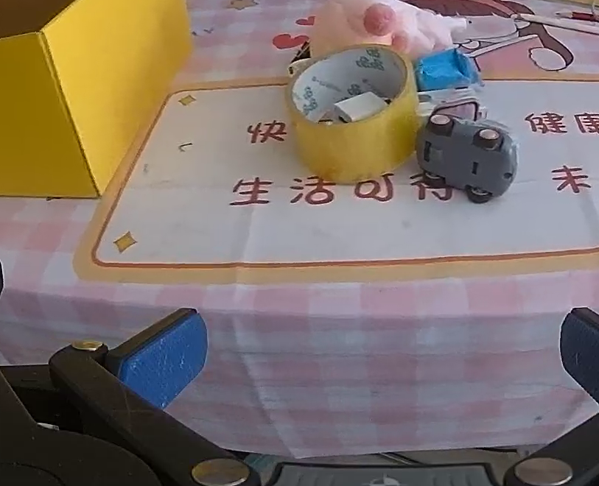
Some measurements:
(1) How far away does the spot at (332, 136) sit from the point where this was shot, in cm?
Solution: Maybe 30.3 centimeters.
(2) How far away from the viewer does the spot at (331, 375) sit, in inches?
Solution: Somewhere near 11.5 inches.
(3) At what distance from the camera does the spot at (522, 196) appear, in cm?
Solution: It's about 30.3 centimeters away.
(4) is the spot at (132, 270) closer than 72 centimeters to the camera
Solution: Yep
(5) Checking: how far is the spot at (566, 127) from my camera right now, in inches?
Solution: Roughly 13.7 inches from the viewpoint.
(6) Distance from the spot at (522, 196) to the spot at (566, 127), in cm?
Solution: Somewhere around 8.9 centimeters.
